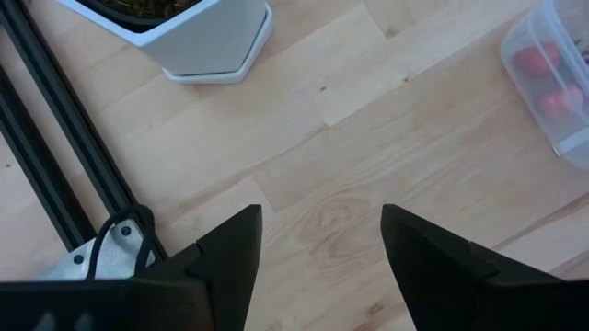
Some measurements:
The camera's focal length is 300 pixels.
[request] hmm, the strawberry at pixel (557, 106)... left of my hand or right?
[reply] Right.
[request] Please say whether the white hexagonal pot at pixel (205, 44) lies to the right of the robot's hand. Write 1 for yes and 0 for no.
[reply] 0
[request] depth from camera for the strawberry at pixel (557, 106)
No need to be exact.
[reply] 10 in.
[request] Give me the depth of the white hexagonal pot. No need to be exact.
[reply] 9 in.
